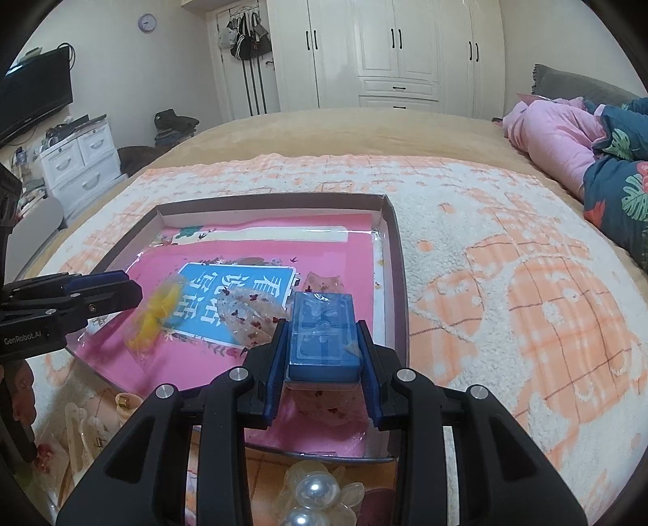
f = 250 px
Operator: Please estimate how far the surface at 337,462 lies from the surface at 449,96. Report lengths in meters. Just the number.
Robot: 2.730
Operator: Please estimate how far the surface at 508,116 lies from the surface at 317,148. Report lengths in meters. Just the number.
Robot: 1.082
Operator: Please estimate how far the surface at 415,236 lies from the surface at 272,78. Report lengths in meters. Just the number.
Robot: 3.083
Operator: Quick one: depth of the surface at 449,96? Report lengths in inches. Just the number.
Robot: 69.6
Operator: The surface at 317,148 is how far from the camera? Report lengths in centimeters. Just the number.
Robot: 51.5
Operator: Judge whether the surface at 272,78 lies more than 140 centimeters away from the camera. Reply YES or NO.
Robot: YES
